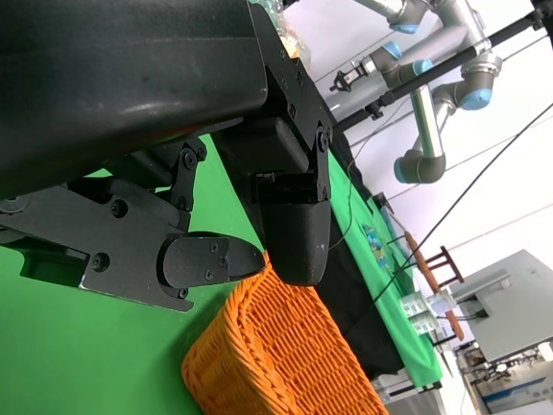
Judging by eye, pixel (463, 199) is 1.77 metres from the camera.
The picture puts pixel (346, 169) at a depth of 1.14 metres.
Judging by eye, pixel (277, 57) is 0.11 metres from the camera.
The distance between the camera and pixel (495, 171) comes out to 1.72 metres.
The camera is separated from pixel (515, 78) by 1.61 metres.
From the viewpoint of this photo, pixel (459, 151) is 1.73 metres away.
